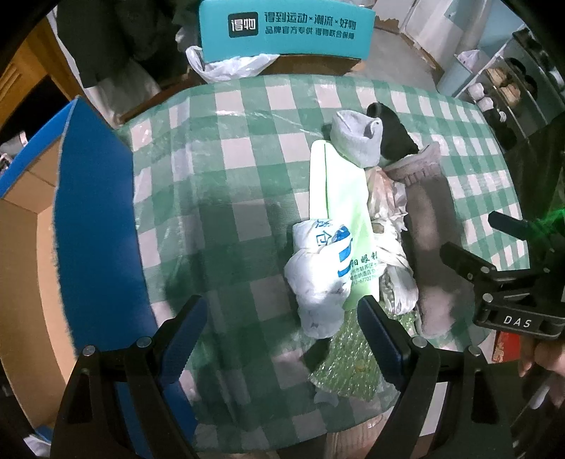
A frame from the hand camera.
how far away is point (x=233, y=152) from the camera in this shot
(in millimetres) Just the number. 197
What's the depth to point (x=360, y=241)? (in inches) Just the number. 6.9
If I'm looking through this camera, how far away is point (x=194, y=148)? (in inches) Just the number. 7.3
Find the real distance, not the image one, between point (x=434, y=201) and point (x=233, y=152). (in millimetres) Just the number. 200
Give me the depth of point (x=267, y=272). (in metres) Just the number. 0.184
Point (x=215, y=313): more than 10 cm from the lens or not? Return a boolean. True
